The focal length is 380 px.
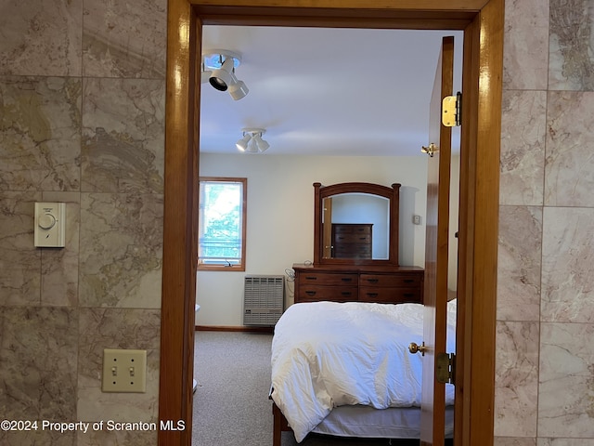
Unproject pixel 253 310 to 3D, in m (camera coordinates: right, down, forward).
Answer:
(-0.57, 1.16, 5.05)

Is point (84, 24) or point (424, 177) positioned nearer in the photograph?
point (84, 24)

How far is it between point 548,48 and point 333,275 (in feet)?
12.9

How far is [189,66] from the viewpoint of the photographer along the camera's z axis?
1018mm

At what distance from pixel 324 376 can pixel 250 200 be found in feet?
10.6

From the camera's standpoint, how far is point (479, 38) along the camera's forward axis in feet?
3.26

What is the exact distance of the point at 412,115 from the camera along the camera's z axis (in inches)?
128

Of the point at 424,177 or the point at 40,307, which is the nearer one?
the point at 40,307

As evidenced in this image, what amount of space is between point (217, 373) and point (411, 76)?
305 centimetres

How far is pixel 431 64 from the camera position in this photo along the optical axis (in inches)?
88.7

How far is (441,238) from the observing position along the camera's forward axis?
48.6 inches

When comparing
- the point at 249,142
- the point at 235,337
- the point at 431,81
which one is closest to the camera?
the point at 431,81

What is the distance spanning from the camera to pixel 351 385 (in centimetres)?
229

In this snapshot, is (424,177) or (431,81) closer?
(431,81)

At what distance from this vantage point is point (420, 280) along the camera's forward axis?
15.2 ft

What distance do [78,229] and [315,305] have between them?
2.82 m

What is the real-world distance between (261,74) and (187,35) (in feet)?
5.01

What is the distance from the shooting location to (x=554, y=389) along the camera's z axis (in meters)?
0.99

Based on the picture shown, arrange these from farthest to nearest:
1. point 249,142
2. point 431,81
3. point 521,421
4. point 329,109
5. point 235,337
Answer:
point 235,337 > point 249,142 > point 329,109 > point 431,81 > point 521,421

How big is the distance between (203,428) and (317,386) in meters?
0.96

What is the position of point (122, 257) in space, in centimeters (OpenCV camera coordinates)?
(-46, 9, 102)

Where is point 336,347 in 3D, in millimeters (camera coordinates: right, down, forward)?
(249, 789, 2426)

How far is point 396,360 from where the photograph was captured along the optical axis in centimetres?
238
